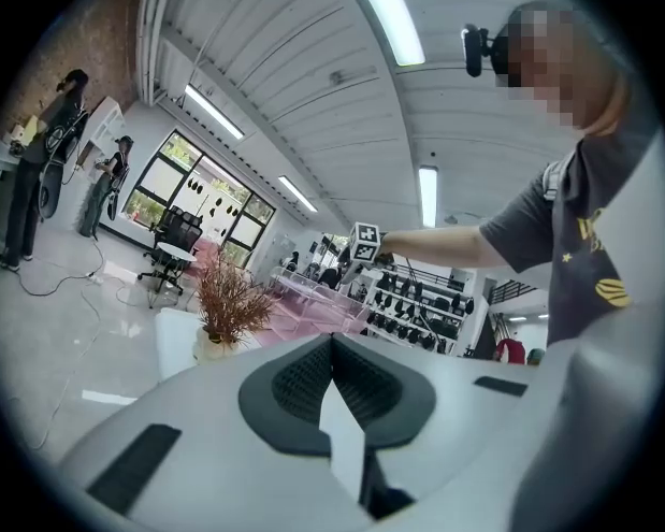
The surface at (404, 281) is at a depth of 3089mm.
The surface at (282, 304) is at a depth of 533mm.
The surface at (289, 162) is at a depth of 2511mm.
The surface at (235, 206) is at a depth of 3925mm.
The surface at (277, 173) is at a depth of 3360mm.
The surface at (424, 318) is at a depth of 2695mm.
